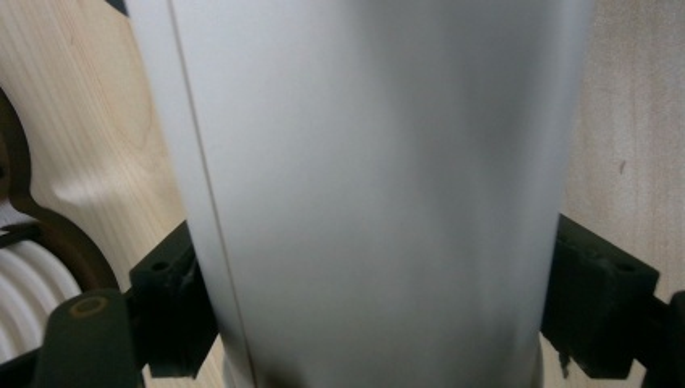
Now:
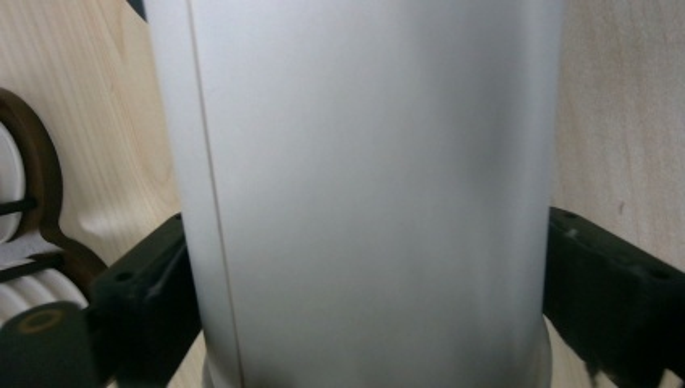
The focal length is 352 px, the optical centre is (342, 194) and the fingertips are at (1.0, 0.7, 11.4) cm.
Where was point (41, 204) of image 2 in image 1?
[7, 172]
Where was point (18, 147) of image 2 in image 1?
out of view
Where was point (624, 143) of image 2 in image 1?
[631, 98]
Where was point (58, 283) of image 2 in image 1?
[38, 256]
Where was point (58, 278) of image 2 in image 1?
[38, 251]
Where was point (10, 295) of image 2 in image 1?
out of view
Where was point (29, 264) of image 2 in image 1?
[3, 236]
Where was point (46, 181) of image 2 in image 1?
[9, 147]
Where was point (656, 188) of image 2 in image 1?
[660, 146]
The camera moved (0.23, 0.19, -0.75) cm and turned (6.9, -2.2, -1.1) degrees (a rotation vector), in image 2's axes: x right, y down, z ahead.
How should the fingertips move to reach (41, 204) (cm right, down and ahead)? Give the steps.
Same point in image 1: (7, 172)
Lens distortion: small
Corrected for the turn = (7, 172) rotated by (-6.9, 2.2, 1.1) degrees = (32, 208)
Parallax in x = 32 − 41 = -9 px, too small to triangulate
Estimated depth ≈ 20.1 cm
Right of the camera ≈ -17.4 cm
Down from the camera ≈ 0.6 cm
From the fingertips = (right, down, depth) − fingertips = (-17.4, 0.6, 20.1) − (1.0, 0.7, 11.4) = (-18.4, -0.1, 8.7) cm
Between the fingers? no
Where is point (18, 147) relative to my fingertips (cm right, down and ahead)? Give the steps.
Same point in image 1: out of view, so can't triangulate
Estimated depth ≈ 19.7 cm
Right of the camera ≈ -18.4 cm
Down from the camera ≈ -2.6 cm
From the fingertips = (right, down, depth) − fingertips = (-18.4, -2.6, 19.7) − (1.0, 0.7, 11.4) = (-19.4, -3.3, 8.3) cm
Between the fingers? no
